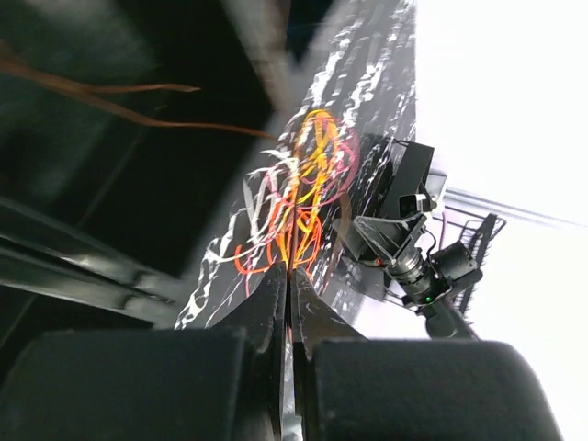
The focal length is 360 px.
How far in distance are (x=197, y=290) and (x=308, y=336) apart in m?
0.251

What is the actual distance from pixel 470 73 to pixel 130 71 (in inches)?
26.56

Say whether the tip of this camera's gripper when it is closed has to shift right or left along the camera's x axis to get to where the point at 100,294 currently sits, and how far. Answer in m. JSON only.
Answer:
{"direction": "left", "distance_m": 0.065}

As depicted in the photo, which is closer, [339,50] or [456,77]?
[339,50]

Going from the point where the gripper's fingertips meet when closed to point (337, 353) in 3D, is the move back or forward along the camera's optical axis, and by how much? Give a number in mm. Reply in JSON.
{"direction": "back", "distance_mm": 114}

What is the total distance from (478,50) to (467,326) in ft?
1.557

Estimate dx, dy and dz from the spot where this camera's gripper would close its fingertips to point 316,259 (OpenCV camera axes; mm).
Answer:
(34, 35, 397)

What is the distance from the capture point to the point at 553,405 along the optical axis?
829 mm

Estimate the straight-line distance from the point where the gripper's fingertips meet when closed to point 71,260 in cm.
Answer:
7.9

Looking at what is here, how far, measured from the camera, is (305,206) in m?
0.448

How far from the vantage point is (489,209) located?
103.3 centimetres

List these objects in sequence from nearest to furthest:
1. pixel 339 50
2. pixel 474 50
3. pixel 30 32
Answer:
1. pixel 30 32
2. pixel 339 50
3. pixel 474 50

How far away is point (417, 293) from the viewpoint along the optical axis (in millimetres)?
575

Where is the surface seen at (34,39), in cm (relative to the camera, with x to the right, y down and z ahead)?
(-10.9, -7.7, 14.9)

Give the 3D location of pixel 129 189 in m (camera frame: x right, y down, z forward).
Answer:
(-0.091, -0.019, 0.195)

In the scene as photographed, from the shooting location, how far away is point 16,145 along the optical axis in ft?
0.509

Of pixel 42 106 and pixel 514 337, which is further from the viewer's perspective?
pixel 514 337

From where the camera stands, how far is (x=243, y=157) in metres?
0.180

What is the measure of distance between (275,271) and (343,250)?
0.537 metres

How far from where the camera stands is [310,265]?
1.731 feet

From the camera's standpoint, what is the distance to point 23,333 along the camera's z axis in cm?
18.2

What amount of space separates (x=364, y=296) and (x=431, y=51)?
0.606m

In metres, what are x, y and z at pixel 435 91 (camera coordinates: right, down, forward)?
(0.301, -0.284, 0.762)

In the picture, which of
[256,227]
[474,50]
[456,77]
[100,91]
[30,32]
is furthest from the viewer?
[456,77]

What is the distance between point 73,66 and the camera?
0.165 meters

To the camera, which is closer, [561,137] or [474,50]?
[474,50]

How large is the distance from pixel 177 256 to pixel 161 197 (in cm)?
3.9
